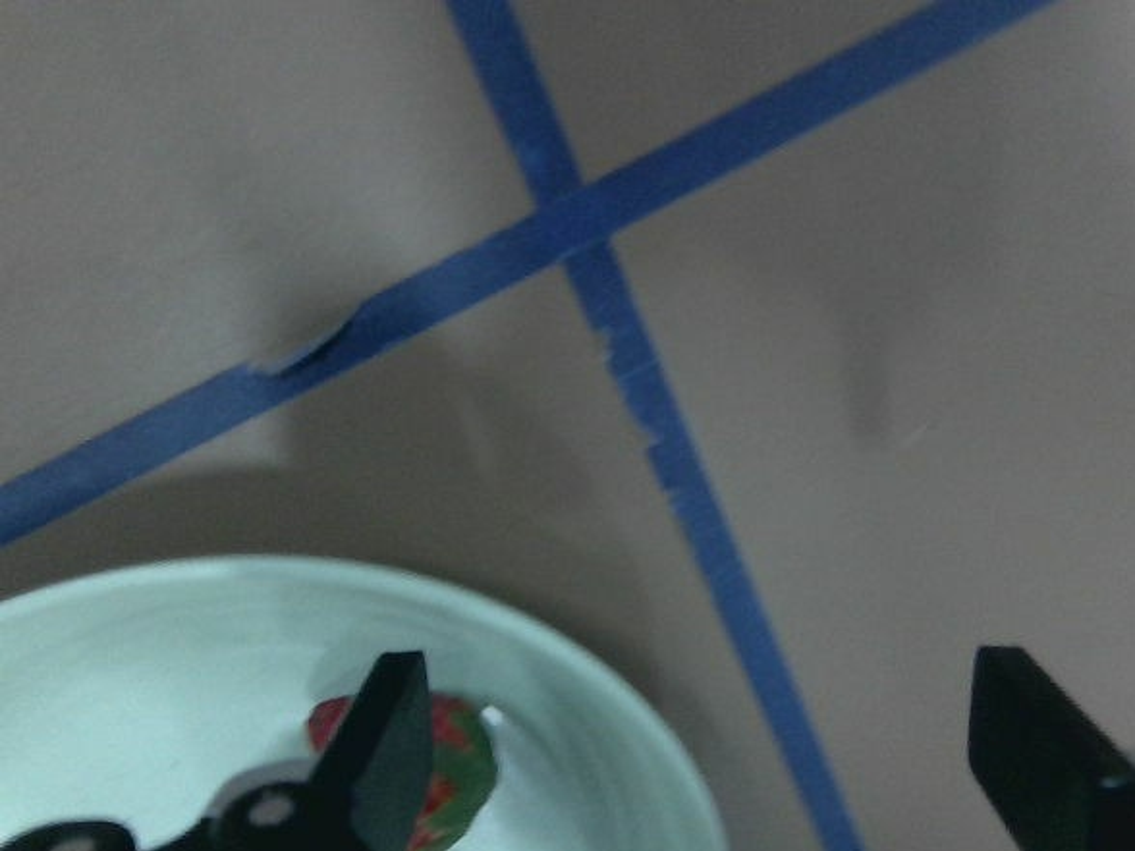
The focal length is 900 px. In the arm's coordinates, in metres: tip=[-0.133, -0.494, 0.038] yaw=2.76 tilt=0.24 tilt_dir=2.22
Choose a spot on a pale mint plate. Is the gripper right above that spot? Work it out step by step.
Pale mint plate: pixel (157, 680)
Going straight down, the gripper lands at: (653, 584)
Gap right in the picture: about -0.096 m
Gap up in the picture: about -0.004 m
Picture right, in the arm's axes = (cos(yaw), sin(yaw)) = (cos(2.76), sin(2.76)) = (-0.928, 0.372)
Picture up, in the arm's axes = (-sin(yaw), cos(yaw)) = (-0.372, -0.928)
Move = gap right * picture right + gap up * picture up = -0.096 * (-0.928, 0.372) + (-0.004) * (-0.372, -0.928) = (0.091, -0.032) m
Goal = tip + move = (-0.133, -0.494) + (0.091, -0.032) = (-0.042, -0.526) m
Length of the move = sqrt(0.091^2 + (-0.032)^2) = 0.096 m
Lined up (within 0.02 m)? 0.096 >= 0.02, so no
